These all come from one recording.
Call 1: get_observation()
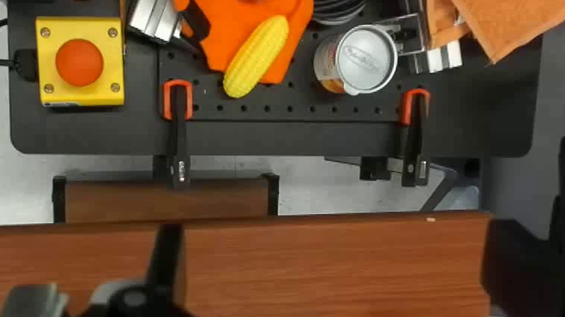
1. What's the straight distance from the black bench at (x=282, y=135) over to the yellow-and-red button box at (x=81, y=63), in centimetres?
~22.3 cm
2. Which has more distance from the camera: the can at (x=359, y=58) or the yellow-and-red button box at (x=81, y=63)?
The can, it's more distant.
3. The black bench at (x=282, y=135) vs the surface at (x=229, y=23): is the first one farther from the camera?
yes
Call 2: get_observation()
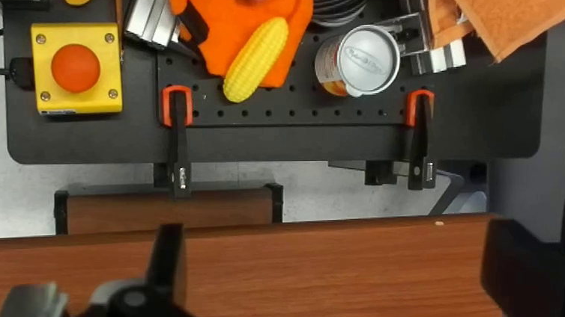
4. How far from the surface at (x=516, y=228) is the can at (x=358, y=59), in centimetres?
About 40.4 cm, straight-line.
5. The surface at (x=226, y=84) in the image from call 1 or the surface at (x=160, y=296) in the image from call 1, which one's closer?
It's the surface at (x=160, y=296) in the image from call 1.
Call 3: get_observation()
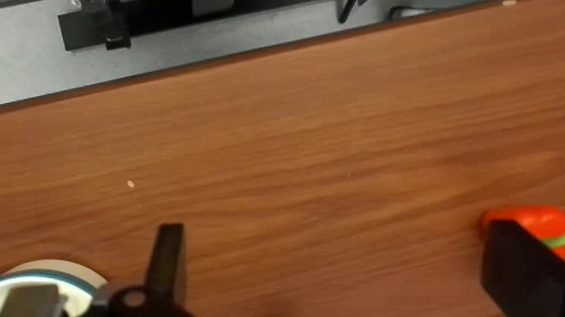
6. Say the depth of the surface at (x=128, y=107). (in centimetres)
41.3 cm from the camera.
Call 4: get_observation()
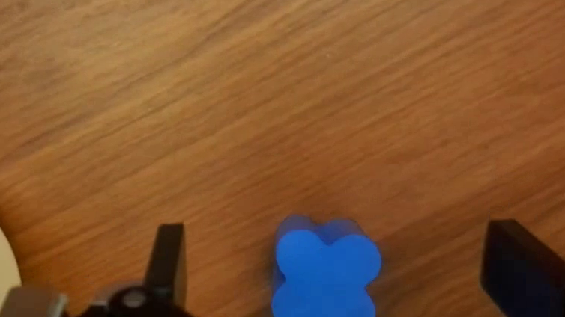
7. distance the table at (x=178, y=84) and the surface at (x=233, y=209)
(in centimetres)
I get 5.9 cm.
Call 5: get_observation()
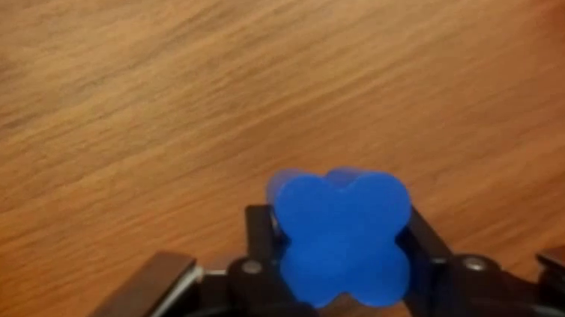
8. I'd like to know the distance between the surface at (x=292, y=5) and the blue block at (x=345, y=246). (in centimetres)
approx 12.4 cm
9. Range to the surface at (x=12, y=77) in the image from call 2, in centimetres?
Depth: 49.2 cm.
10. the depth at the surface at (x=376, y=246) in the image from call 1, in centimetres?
The depth is 65.3 cm.
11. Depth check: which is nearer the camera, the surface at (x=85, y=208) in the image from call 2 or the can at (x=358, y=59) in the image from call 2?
Going with the can at (x=358, y=59) in the image from call 2.
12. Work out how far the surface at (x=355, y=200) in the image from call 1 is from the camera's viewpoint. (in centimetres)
147.8 cm from the camera.
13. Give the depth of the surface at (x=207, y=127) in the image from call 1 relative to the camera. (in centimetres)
The camera is 57.5 cm from the surface at (x=207, y=127) in the image from call 1.
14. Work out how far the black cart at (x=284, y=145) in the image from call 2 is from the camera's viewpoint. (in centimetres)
I'd estimate 59.2 cm.
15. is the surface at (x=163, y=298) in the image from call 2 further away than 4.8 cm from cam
yes
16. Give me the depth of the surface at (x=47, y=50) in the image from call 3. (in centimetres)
Looks like 110.6 cm.
